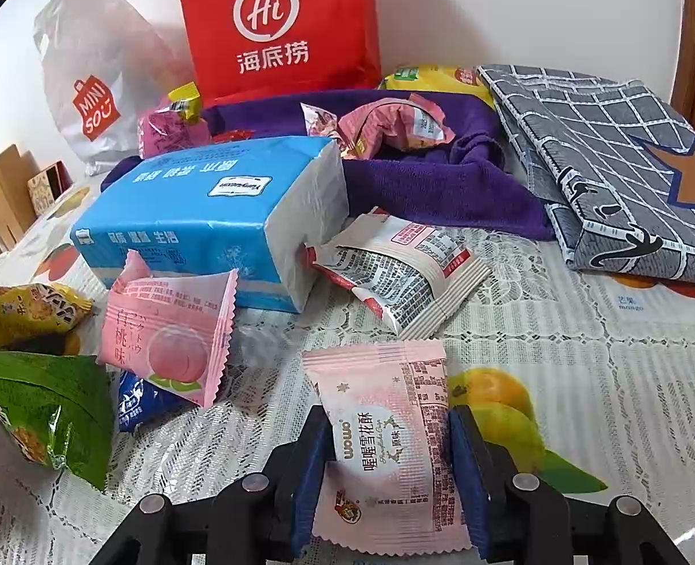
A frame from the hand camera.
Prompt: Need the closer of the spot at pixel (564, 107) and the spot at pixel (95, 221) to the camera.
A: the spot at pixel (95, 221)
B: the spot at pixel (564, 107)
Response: A

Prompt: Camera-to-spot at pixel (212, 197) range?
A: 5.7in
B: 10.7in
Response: A

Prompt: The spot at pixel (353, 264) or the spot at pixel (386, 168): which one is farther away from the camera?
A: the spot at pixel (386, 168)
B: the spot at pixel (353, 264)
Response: A

